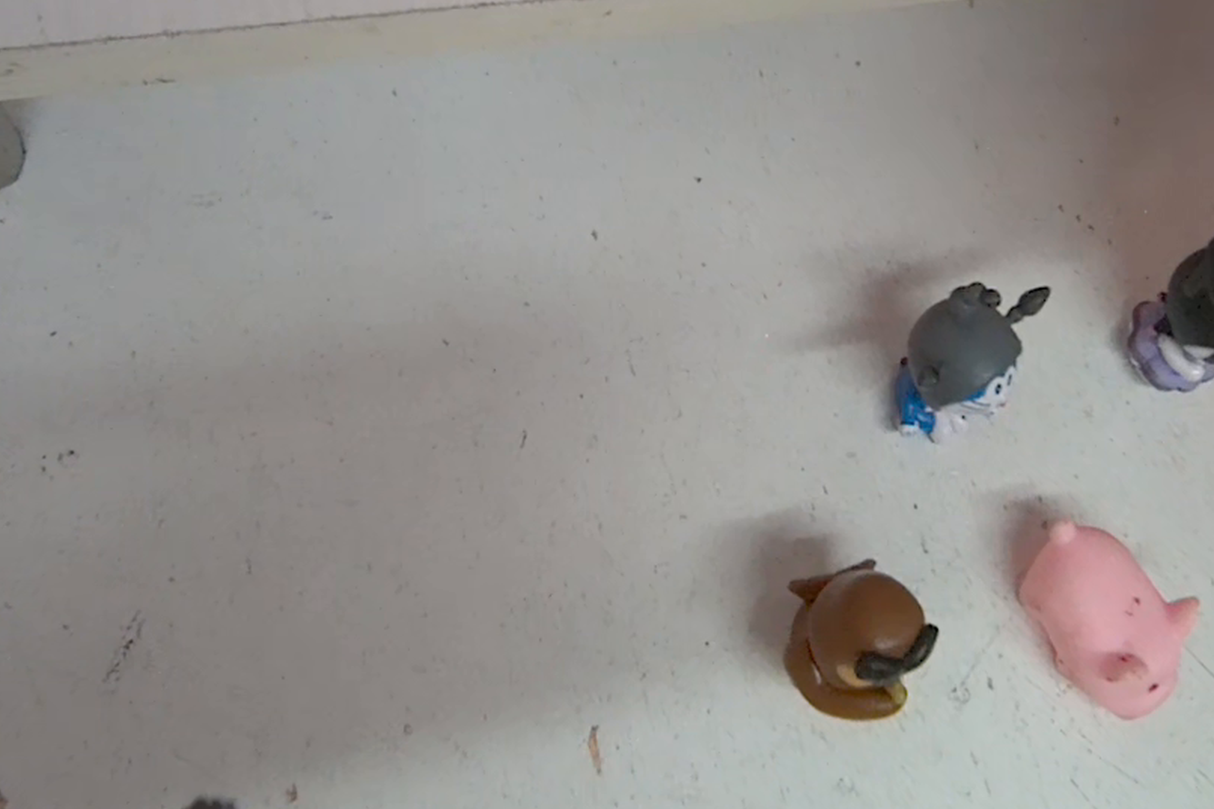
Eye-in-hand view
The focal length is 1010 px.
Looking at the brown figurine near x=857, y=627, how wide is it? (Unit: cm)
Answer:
3.2
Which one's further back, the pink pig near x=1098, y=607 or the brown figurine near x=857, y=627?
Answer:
pink pig
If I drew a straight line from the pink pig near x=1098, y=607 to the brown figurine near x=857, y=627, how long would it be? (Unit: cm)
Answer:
7.4
